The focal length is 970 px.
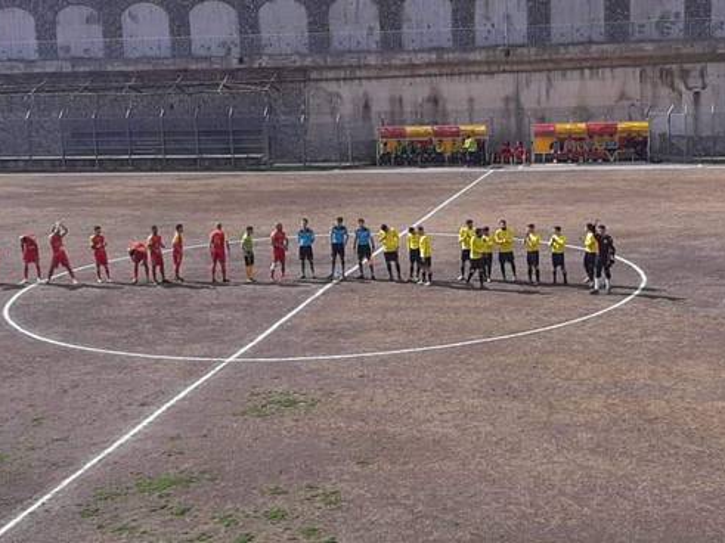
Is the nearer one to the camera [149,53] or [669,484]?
[669,484]

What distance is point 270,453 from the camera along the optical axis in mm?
13063

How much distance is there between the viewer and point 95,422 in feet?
48.1

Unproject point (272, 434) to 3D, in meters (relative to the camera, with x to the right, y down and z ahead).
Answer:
(-1.28, 2.31, 13.78)

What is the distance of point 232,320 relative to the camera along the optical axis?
20.9m

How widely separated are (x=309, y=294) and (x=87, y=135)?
44.7m

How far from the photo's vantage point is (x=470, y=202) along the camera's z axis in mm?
39381

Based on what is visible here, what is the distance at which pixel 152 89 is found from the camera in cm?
6354

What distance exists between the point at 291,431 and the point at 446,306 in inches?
331

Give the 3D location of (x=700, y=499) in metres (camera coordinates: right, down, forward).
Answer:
(3.90, 2.63, 11.00)

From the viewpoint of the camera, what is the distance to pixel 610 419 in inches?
541

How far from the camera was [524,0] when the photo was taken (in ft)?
199

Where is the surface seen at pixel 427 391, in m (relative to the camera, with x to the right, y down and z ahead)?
(1.04, 1.93, 15.45)

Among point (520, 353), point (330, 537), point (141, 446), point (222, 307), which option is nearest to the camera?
point (330, 537)

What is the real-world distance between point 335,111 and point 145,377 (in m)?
46.3

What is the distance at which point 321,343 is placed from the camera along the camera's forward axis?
61.5 ft

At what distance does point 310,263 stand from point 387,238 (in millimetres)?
2334

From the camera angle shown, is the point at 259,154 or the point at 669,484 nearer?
the point at 669,484

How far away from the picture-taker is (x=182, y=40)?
65.1 meters

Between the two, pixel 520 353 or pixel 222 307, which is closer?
pixel 520 353

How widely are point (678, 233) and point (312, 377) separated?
56.8 feet

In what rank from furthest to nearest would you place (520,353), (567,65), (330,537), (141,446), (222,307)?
(567,65) > (222,307) > (520,353) > (141,446) > (330,537)

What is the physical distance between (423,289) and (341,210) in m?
15.6
